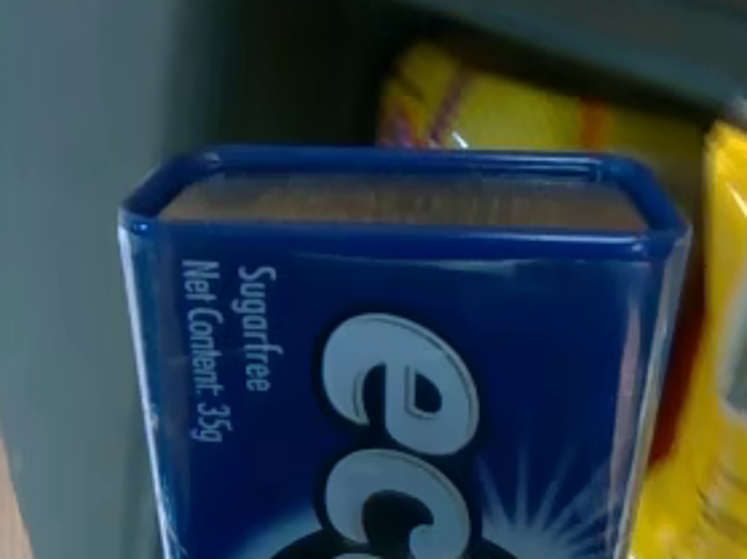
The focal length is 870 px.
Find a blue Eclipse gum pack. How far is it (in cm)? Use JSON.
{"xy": [402, 303], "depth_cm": 6.0}
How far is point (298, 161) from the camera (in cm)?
7.2
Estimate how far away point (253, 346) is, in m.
0.062
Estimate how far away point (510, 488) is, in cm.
6.4
